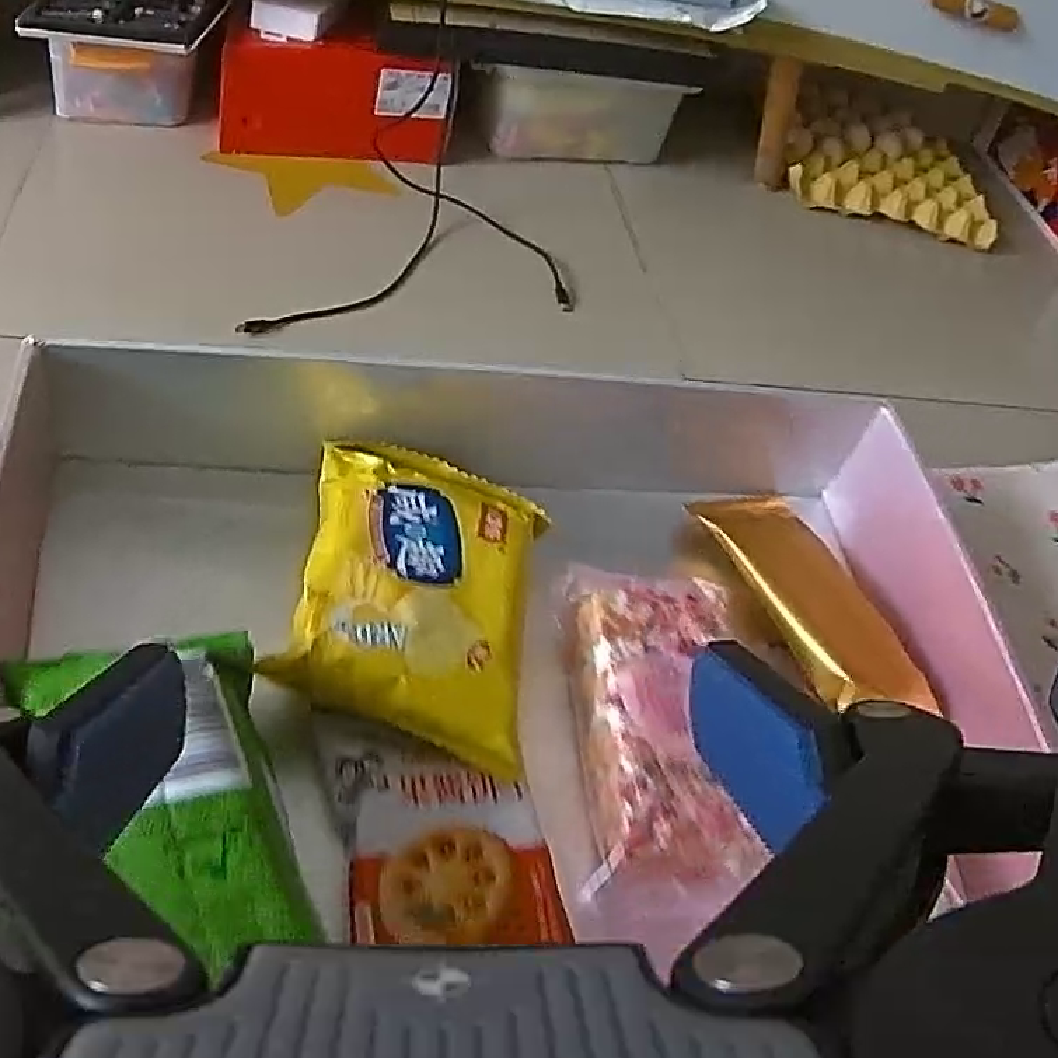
[request] To tow the green snack packet at (201, 852) further from the centre of the photo, which side of it should the rope be tied to, right or left?
[a] left
[b] right
[reply] [a]
[request] The red box at (324, 100) sits toward which compass direction, east or west, if this photo was taken with the camera level and looking north?
[a] west
[b] east
[reply] [a]
[request] Ignoring the half of the frame that the red box at (324, 100) is missing from, which half remains to look at, right or left?
[a] right
[b] left
[reply] [b]
